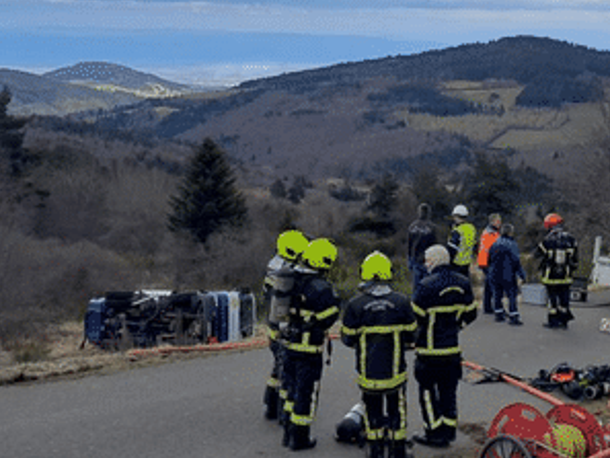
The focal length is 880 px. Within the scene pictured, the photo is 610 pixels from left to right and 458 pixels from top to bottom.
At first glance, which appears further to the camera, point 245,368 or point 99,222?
point 99,222

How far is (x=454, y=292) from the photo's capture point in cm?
832

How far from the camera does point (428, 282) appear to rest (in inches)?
333

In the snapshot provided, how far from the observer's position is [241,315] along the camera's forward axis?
15.4 metres

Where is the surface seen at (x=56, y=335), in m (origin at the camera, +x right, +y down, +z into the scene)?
(-6.72, 2.90, 25.58)

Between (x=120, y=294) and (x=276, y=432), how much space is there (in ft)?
24.3

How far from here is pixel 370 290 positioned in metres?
8.06

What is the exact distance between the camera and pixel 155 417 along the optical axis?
927 cm

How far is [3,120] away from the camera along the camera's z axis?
59320mm

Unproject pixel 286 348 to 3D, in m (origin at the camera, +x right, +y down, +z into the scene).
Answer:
(-0.16, 1.09, 8.30)

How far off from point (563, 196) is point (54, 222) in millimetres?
35852

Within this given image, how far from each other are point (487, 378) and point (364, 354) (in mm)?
3347

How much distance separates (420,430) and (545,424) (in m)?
2.10

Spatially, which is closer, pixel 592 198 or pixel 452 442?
pixel 452 442

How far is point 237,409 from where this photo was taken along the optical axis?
31.4 feet

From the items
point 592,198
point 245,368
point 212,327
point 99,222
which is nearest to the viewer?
point 245,368

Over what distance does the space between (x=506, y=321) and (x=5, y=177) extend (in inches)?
1527

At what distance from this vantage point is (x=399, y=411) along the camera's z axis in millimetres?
8154

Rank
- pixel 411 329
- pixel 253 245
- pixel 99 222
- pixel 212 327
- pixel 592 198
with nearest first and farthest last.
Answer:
pixel 411 329 < pixel 212 327 < pixel 592 198 < pixel 253 245 < pixel 99 222

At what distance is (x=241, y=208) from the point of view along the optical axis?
49884 millimetres

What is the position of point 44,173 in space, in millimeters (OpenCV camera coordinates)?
(-18270, -3996, 65787)

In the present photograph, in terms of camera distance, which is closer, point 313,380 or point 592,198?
point 313,380

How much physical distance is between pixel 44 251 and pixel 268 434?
37.2m
